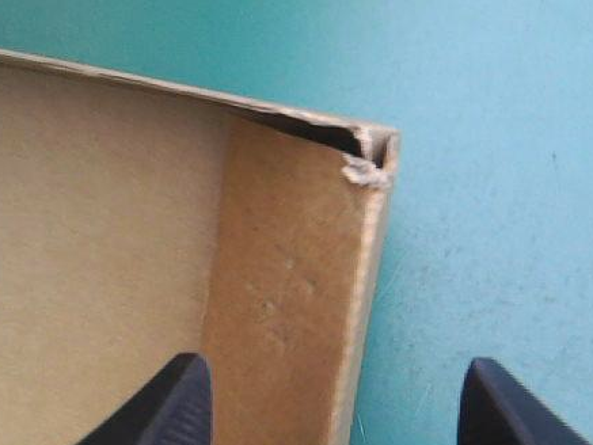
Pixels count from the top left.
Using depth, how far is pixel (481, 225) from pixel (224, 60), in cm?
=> Approx. 15.3 cm
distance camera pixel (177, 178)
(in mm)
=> Approx. 315 mm
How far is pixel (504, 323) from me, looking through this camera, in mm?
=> Approx. 305 mm
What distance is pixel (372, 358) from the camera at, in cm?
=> Approx. 30.9 cm
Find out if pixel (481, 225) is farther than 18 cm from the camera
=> Yes
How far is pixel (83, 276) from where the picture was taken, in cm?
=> Approx. 31.7 cm
